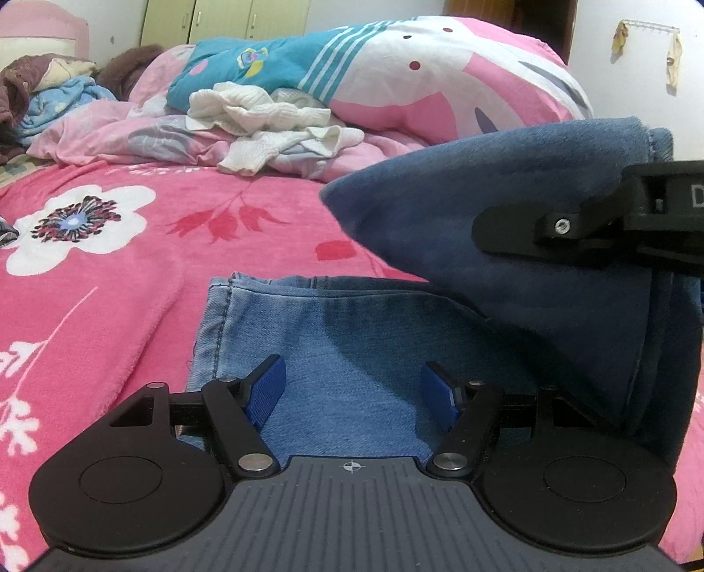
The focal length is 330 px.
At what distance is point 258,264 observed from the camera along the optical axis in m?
0.290

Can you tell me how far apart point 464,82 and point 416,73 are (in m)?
0.098

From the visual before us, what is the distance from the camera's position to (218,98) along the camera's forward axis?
0.487 meters

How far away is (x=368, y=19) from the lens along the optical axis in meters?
1.789

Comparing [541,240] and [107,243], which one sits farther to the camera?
[107,243]

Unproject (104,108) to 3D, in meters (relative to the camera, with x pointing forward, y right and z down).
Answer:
(0.553, -0.625, -0.456)

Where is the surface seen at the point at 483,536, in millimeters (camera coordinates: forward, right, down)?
(41, 22, 41)

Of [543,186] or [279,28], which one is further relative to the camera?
[279,28]

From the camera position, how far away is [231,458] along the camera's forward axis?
0.201 feet

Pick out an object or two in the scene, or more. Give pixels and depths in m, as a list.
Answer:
- jeans (484, 199): 0.109 m
- pink flowered bedspread (110, 308): 0.193 m
- crumpled white knit garment (264, 124): 0.514 m

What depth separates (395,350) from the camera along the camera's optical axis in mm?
172

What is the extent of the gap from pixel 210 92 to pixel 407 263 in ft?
1.866

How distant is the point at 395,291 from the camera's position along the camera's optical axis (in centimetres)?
19.6

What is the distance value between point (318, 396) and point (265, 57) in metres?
0.753

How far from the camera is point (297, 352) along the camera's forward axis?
0.533ft

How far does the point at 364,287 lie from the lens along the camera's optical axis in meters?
0.198

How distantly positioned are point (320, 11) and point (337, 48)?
1867 millimetres
